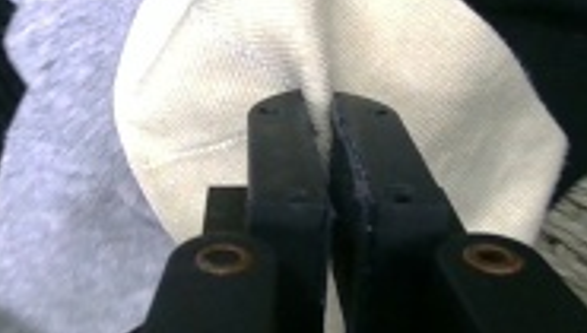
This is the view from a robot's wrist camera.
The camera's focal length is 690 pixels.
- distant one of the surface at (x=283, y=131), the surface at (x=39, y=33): the surface at (x=39, y=33)
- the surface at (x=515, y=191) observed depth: 146 mm
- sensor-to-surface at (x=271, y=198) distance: 81 mm
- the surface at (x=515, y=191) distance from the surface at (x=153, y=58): 79 mm
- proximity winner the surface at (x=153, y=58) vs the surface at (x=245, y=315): the surface at (x=245, y=315)
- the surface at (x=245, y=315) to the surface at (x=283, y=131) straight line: 37 mm
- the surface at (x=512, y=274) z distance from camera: 73 mm
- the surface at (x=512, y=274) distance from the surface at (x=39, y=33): 106 mm
